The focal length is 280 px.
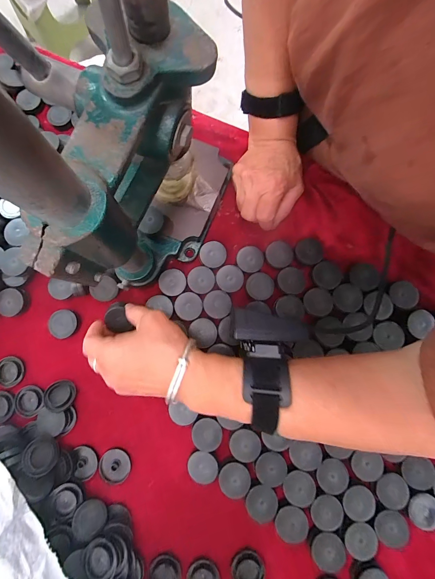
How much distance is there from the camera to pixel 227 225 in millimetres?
346

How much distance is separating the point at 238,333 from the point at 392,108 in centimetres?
20.4

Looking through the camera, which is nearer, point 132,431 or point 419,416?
point 419,416

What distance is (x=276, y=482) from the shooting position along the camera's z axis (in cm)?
32.2

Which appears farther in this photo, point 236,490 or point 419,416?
point 236,490

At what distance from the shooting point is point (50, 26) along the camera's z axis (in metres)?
0.945

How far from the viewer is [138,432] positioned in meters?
0.328

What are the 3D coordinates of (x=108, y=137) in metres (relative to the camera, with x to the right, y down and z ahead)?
(-0.058, -0.082, 0.133)

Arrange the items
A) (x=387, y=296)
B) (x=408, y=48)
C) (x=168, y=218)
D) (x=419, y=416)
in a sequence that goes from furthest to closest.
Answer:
1. (x=387, y=296)
2. (x=168, y=218)
3. (x=419, y=416)
4. (x=408, y=48)

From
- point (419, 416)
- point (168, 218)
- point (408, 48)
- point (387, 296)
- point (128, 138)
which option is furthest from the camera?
point (387, 296)

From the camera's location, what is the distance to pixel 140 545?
1.035ft

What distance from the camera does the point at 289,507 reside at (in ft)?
1.065

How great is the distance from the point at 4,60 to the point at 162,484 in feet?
1.910

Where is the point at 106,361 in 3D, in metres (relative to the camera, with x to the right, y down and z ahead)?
(-0.098, 0.059, 0.241)

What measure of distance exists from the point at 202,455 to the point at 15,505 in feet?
0.590

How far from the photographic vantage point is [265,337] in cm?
25.9

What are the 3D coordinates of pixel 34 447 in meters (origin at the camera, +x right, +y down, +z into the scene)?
(-0.193, 0.161, 0.292)

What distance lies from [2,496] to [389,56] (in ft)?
1.512

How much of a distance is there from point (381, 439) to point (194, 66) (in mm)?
263

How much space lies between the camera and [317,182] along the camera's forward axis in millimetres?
359

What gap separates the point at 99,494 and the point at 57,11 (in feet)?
6.572

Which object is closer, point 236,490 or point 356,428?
point 356,428

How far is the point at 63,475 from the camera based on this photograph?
30.3 cm
